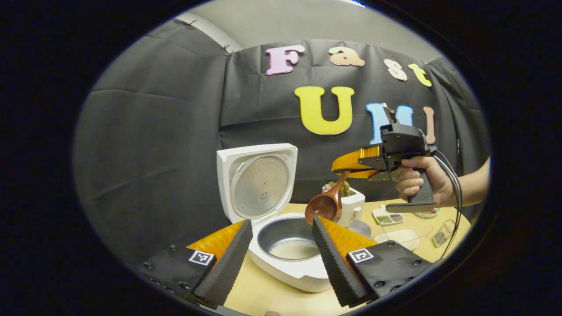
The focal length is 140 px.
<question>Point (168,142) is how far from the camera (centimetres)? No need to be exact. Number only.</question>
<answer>51</answer>
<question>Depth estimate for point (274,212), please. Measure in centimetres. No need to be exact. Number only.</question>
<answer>44</answer>
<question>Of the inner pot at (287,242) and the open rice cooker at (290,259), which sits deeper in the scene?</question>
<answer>inner pot</answer>
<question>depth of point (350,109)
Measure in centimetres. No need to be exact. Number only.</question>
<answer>70</answer>
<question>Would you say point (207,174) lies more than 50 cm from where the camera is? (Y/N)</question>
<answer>Y.</answer>
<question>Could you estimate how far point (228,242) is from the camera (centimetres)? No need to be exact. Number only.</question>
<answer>9</answer>
